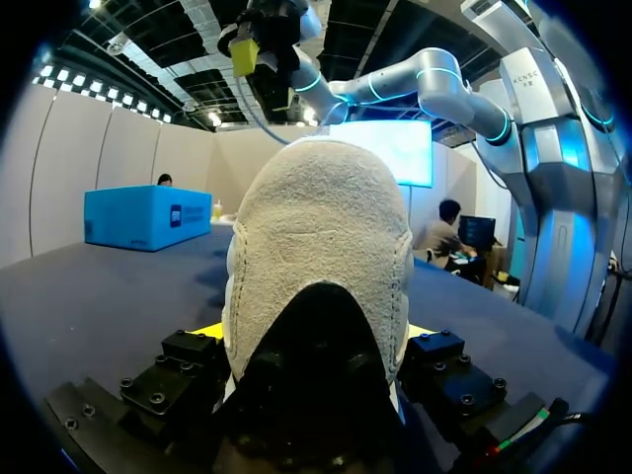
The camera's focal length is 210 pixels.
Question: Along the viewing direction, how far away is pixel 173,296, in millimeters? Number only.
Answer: 188

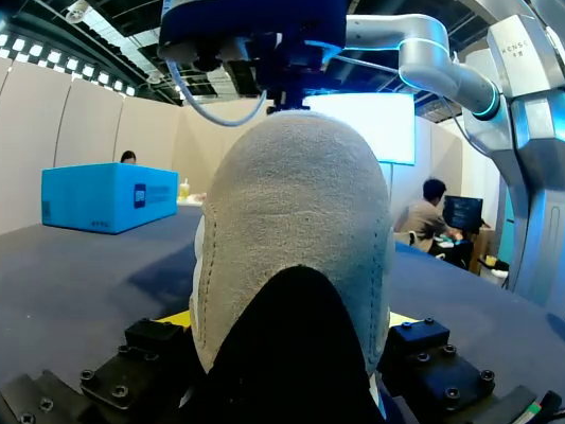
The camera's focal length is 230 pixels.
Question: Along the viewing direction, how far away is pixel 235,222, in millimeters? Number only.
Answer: 63

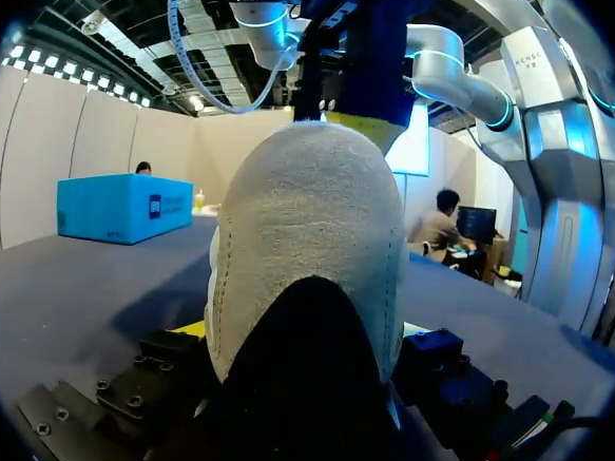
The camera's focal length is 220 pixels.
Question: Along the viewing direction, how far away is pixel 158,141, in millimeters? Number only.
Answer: 2045

